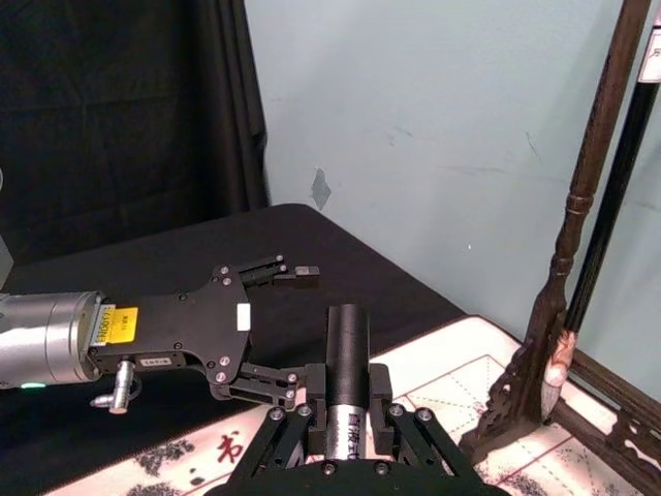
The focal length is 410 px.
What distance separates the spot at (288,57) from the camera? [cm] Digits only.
65.3
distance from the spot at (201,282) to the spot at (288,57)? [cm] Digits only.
38.6
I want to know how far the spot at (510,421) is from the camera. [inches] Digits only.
11.9
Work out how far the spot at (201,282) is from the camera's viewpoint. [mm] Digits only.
537
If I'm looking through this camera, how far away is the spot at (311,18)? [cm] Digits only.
56.7
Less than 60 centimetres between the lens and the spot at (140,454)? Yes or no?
yes
